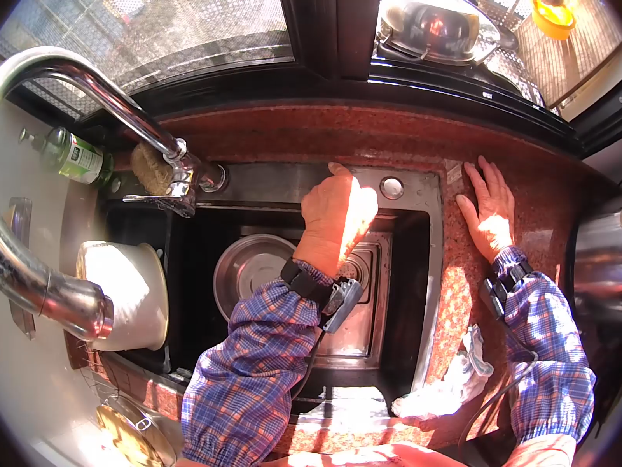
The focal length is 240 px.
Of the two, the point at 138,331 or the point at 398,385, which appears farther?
the point at 398,385

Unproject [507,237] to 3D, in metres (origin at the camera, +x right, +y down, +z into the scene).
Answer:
(0.301, 0.010, 0.276)

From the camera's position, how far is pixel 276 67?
231 millimetres

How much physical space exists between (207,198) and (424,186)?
14.28 inches

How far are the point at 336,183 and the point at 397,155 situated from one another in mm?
142

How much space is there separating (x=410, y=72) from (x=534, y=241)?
0.384m

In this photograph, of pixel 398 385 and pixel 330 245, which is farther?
pixel 398 385

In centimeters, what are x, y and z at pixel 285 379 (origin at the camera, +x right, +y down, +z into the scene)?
(-2.6, 14.8, 20.8)

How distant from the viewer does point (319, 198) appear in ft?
0.934

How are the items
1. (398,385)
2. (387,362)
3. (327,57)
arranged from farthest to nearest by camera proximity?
(387,362), (398,385), (327,57)

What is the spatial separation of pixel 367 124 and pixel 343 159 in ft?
0.221

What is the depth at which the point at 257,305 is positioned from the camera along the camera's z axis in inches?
9.20

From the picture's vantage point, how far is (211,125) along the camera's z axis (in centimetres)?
34.3

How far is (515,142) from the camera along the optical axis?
0.903 feet

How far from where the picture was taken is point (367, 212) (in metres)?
0.279

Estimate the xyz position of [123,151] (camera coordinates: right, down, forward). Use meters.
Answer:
(-0.490, -0.206, 0.452)

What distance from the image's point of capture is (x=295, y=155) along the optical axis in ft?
1.183

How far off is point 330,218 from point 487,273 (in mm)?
286

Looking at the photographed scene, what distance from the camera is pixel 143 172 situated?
1.121ft

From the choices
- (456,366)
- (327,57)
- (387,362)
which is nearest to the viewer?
(327,57)

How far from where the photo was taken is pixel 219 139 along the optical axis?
0.375m

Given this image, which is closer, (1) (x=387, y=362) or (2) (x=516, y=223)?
(2) (x=516, y=223)

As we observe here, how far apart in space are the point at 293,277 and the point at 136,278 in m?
0.299
